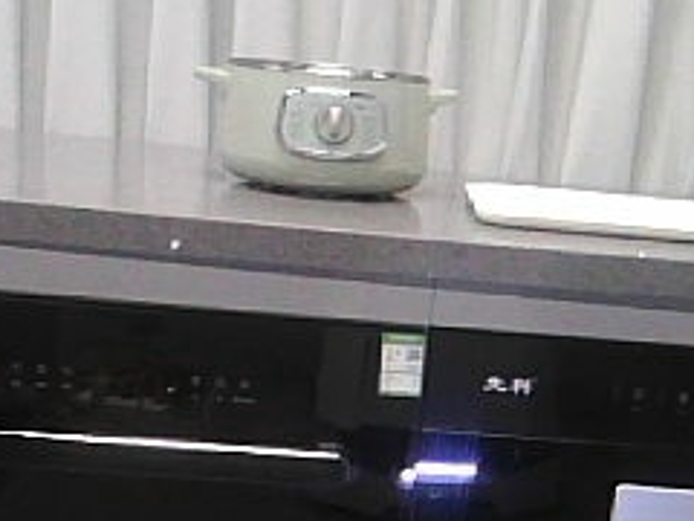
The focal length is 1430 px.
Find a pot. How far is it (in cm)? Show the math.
Position in the image: (325, 128)
Edge pixels: (220, 120), (427, 136)
Apparent span = sqrt((427 - 220)^2 + (136 - 120)^2) = 208 px
True span ≈ 23.4 cm
Distance from the camera = focal length * true span / apparent span = 1430 * 23.4 / 208 = 160.9 cm
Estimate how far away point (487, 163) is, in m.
2.032
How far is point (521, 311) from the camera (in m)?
1.437
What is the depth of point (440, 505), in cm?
149.5
